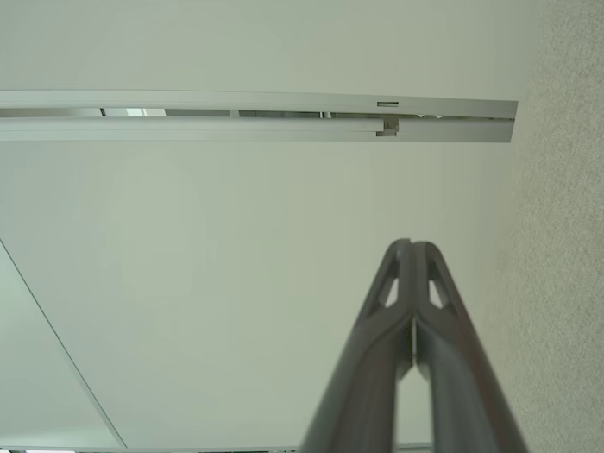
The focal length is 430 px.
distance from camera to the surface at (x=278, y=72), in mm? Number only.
478
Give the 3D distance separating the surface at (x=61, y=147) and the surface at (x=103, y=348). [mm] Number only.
321
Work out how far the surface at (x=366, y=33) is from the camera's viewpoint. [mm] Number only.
442
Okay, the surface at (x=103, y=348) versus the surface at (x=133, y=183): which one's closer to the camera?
surface at (x=133, y=183)
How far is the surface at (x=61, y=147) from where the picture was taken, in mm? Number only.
564
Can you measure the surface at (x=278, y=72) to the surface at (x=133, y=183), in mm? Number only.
230
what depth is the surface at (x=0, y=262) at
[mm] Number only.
670
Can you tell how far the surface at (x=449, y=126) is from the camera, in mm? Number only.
474
